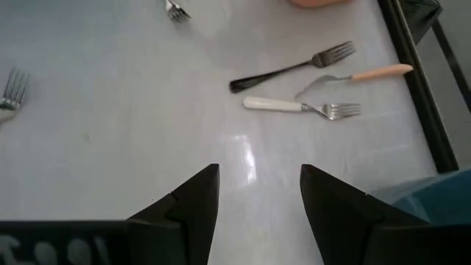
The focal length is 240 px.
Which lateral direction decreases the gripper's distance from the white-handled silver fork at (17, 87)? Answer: left
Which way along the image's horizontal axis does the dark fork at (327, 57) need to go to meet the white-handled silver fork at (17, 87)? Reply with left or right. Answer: left
